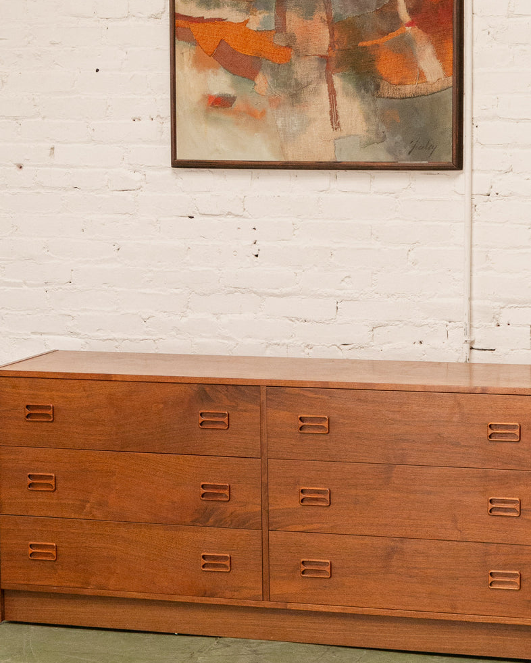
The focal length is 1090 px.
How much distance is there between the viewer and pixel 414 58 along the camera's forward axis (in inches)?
132

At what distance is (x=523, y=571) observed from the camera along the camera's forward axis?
9.45 ft

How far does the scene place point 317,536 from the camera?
3.05 meters

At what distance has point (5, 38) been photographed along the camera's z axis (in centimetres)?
374

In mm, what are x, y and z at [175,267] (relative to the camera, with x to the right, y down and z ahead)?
(-304, -215, 3662)

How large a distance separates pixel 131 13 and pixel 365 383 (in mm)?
1539

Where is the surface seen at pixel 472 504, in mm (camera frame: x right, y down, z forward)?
(557, 466, 2916)

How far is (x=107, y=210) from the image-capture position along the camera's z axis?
3704 millimetres

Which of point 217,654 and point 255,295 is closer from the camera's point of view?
point 217,654

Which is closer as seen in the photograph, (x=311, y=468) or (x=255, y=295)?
(x=311, y=468)

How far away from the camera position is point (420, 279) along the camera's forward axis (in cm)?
346

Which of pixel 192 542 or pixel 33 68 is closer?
pixel 192 542

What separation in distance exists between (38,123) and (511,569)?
214 centimetres

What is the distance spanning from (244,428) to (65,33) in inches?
60.9

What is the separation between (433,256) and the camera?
3.44 meters

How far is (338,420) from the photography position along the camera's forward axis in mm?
3008

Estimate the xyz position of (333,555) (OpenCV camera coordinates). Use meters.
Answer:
(0.19, 0.62, 3.03)

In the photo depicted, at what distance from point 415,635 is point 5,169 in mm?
2076

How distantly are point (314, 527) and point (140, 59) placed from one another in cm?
166

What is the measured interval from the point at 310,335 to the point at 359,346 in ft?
0.54

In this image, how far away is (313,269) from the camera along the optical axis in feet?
11.6
